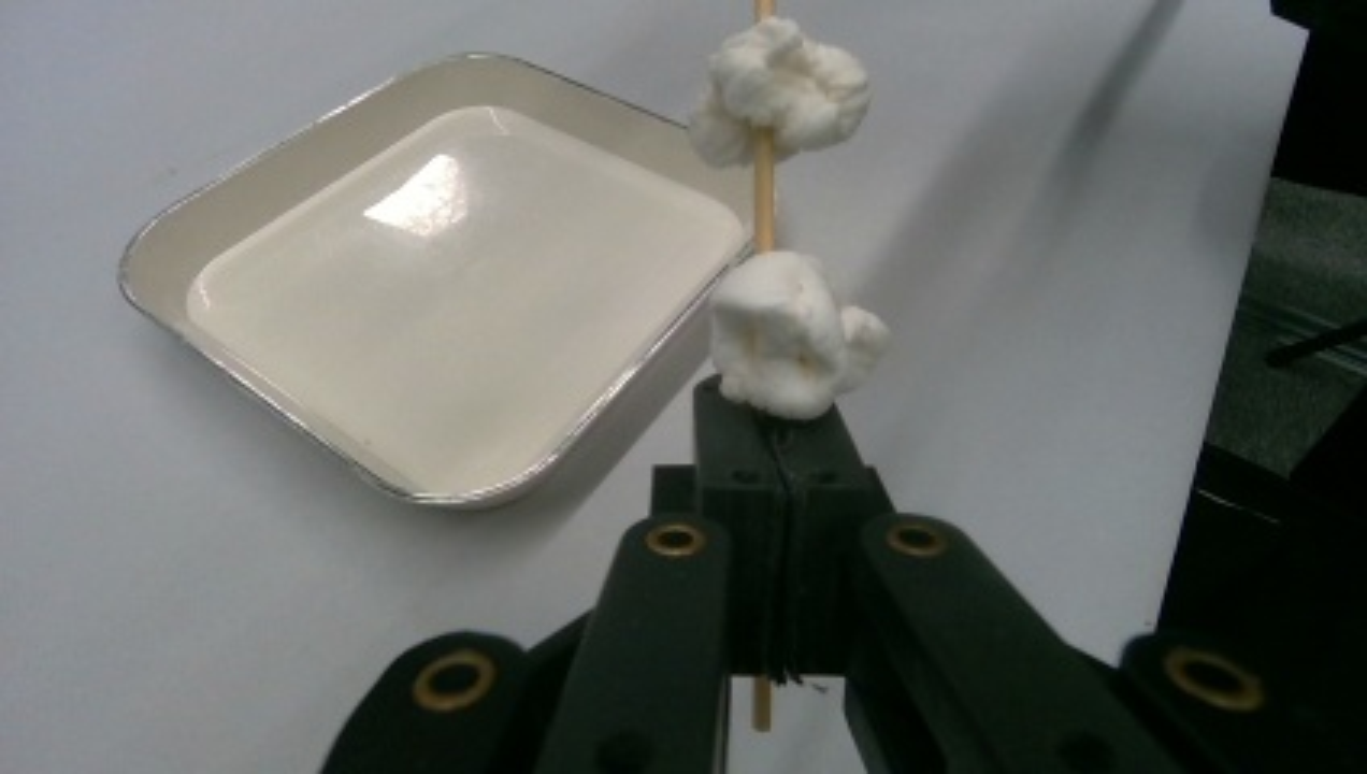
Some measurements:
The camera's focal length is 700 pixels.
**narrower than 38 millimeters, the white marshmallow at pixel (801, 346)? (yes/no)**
Yes.

